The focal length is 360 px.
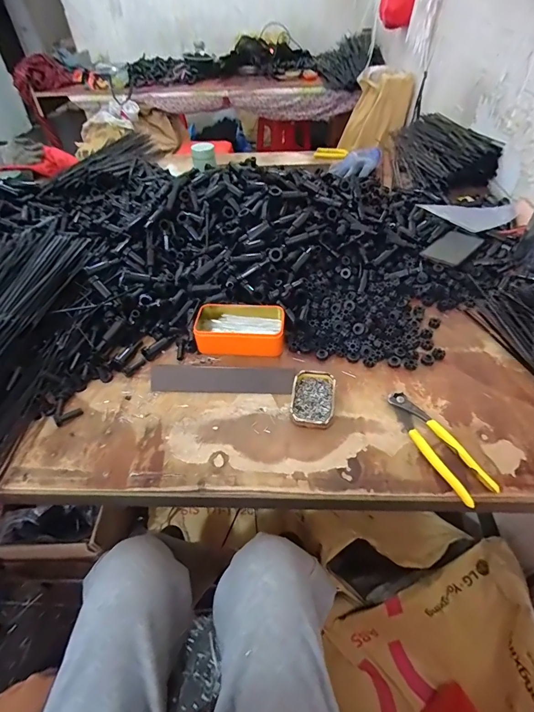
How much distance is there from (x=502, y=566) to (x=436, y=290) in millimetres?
600

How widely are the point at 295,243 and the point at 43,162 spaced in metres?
0.969

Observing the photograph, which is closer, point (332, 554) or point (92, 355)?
point (92, 355)

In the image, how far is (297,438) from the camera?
49.8 cm

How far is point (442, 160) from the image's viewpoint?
974 millimetres

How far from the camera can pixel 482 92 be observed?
0.975m

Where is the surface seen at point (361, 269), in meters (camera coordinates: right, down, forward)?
(0.180, -0.166, 0.695)

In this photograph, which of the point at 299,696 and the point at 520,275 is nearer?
the point at 299,696

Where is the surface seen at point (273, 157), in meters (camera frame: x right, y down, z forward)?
(0.021, -0.645, 1.179)

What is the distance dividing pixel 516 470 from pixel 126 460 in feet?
1.622

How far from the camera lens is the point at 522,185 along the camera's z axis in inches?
32.10

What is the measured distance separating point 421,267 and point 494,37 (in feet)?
2.332

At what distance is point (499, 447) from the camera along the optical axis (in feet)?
1.530

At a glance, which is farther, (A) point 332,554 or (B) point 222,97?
(B) point 222,97

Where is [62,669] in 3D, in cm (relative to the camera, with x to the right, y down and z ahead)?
(-22.7, 34.8, 40.4)

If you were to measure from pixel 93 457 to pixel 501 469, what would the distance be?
52.4 centimetres

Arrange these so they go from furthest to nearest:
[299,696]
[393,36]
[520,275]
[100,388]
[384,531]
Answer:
[393,36]
[384,531]
[520,275]
[100,388]
[299,696]

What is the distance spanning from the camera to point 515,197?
2.766ft

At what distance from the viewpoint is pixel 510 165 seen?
0.860 meters

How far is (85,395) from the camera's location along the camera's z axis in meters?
0.559

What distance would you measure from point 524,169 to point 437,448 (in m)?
0.720

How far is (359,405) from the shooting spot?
20.74 inches

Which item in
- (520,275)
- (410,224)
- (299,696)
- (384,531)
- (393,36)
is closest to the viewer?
(299,696)
